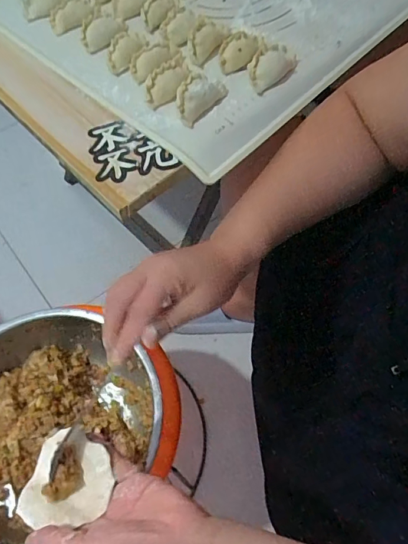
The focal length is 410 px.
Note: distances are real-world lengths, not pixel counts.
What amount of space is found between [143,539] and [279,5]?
52.8 centimetres

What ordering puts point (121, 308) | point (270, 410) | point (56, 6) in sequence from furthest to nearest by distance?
point (270, 410)
point (56, 6)
point (121, 308)

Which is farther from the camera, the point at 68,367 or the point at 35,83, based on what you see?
the point at 68,367

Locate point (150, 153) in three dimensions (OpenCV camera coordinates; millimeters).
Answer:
(-48, -105, 369)

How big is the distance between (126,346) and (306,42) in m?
0.36

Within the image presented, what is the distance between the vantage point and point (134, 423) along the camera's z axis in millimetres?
472

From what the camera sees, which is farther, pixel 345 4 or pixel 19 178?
pixel 19 178

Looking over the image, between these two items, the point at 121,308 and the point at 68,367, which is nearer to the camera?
the point at 121,308

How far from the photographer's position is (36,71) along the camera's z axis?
0.42 meters

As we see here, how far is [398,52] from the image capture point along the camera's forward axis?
362mm

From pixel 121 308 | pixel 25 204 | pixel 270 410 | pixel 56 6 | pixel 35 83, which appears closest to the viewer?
pixel 121 308

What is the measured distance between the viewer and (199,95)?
37.7 centimetres

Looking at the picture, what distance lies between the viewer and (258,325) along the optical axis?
0.58 m

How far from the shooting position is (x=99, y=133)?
0.38 m

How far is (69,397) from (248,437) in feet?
1.36

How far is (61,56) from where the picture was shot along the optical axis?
431 millimetres

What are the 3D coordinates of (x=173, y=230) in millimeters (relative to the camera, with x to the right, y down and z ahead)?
(-66, -88, 887)

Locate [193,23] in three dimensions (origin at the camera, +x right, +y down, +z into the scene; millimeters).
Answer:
(-12, -262, 438)

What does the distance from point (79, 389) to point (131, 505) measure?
0.660 feet

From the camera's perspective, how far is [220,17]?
1.488 feet

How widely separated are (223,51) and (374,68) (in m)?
0.14

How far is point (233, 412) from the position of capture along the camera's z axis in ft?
2.56

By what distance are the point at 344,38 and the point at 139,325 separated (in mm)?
372
